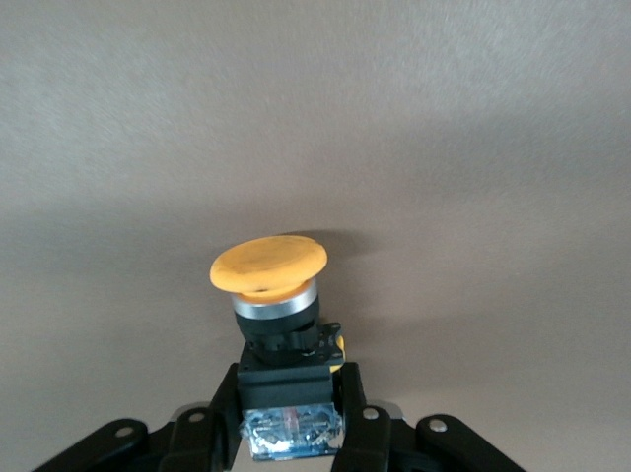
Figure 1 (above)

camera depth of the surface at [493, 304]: 0.155 m.
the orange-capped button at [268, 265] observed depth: 0.119 m.
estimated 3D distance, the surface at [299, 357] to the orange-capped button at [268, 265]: 0.034 m.
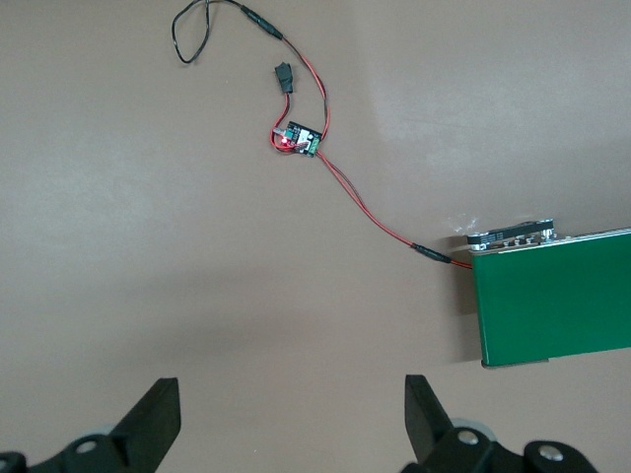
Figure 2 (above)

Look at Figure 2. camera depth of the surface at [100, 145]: 0.544 m.
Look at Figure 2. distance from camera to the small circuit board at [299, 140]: 0.525 m.
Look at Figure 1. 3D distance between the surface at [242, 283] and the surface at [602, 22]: 0.147 m.
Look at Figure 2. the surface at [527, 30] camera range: 0.511 m.
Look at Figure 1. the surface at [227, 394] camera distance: 0.134 m.
